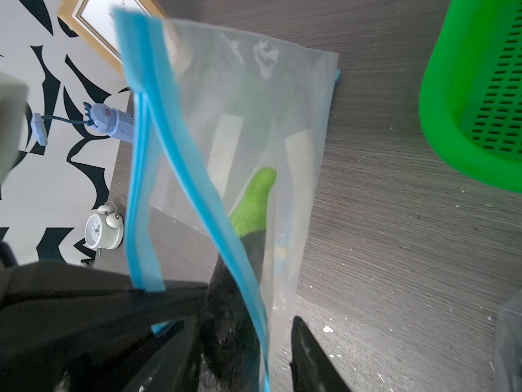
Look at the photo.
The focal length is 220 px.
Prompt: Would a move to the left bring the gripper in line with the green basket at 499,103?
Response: no

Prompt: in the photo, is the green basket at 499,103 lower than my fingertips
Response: no

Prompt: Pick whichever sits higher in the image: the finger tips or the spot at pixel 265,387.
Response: the finger tips

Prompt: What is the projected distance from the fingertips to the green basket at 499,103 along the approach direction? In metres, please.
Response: 0.159 m

